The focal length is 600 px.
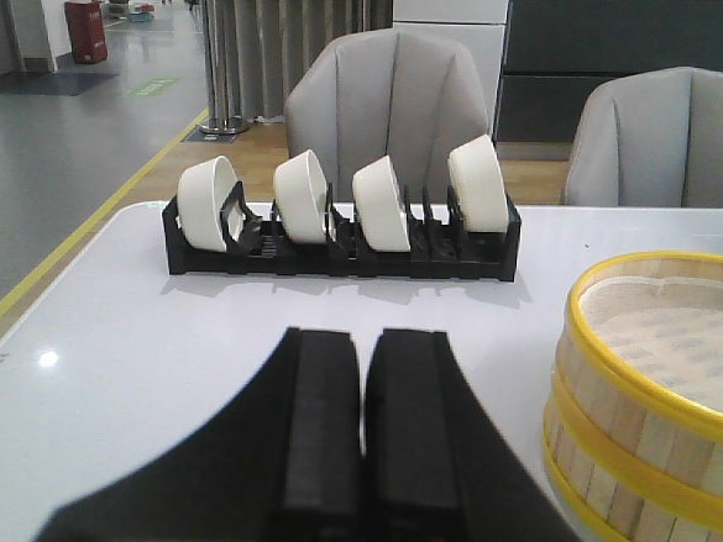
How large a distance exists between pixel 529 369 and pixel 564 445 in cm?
14.4

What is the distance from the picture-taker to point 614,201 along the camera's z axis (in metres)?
1.035

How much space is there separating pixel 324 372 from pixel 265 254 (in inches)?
24.89

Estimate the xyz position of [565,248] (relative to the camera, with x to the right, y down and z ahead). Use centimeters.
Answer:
(26.8, -3.0, 79.8)

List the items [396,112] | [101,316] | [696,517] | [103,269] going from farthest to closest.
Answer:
[396,112]
[103,269]
[101,316]
[696,517]

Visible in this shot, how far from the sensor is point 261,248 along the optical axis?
0.740 meters

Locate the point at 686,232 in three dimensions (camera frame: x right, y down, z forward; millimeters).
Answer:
(453, -54, 848)

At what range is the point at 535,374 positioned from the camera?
56.6cm

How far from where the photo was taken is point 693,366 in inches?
16.85

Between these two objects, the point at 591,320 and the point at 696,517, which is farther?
the point at 591,320

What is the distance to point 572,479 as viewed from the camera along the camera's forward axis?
0.427m

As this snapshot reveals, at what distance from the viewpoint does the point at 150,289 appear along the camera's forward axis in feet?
2.250

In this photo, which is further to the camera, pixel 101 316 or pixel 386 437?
pixel 101 316

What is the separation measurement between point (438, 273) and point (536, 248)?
0.541 feet

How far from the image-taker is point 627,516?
1.280ft

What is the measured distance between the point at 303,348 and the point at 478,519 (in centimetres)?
4.5

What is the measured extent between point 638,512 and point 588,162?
2.447 feet

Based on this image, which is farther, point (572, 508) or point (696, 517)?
point (572, 508)

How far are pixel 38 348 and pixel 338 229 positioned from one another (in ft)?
1.164

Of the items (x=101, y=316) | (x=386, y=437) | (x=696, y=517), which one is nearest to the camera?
(x=386, y=437)

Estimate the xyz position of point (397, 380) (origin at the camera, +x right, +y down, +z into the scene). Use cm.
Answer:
(0.6, 1.8, 9.9)

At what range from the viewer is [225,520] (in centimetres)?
6.6

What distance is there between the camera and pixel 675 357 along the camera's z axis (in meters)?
0.436
